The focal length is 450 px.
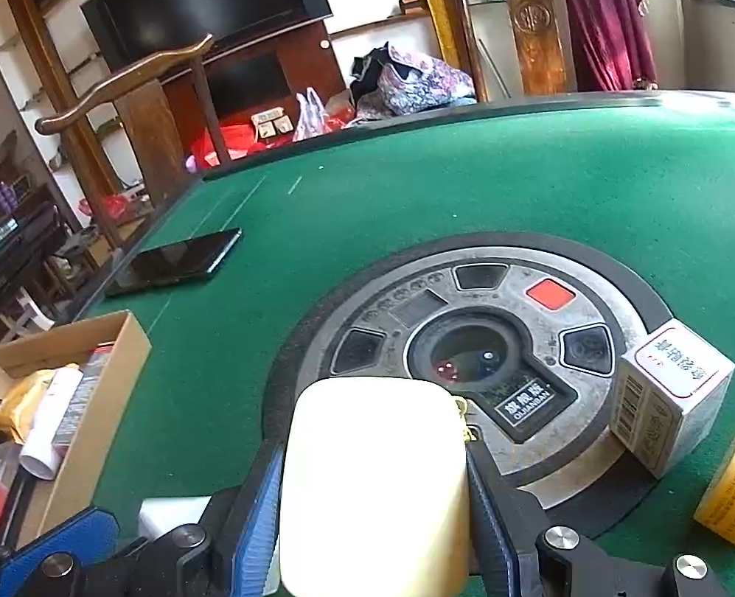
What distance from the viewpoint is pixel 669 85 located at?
4.429ft

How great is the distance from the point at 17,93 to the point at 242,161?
2.69m

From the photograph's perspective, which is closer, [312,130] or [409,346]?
[409,346]

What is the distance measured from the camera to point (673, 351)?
0.14 m

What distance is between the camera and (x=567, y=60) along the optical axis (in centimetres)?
96.1

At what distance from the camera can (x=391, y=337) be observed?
256 mm

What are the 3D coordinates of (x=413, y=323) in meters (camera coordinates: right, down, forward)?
(0.026, 0.014, 0.259)

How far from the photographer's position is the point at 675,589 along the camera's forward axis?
0.05 metres

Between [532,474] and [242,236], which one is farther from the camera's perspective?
[242,236]

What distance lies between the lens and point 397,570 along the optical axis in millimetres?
88

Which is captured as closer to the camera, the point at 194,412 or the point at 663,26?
the point at 194,412

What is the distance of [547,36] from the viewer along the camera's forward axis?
939 mm

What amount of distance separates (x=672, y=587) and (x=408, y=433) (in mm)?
73

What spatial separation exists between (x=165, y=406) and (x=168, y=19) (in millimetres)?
2253

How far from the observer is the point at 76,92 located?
2.15 m

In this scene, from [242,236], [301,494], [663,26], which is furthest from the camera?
[663,26]

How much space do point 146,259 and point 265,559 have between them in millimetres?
441

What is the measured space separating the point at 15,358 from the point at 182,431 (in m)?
0.23

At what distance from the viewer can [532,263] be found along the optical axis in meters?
0.27

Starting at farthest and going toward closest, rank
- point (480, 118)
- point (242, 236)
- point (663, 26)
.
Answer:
1. point (663, 26)
2. point (480, 118)
3. point (242, 236)

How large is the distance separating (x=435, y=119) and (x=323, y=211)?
22.4 centimetres

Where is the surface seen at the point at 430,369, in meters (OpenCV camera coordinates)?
(0.032, 0.036, 0.228)

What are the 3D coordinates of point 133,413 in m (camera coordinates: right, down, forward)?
(-0.158, 0.075, 0.272)
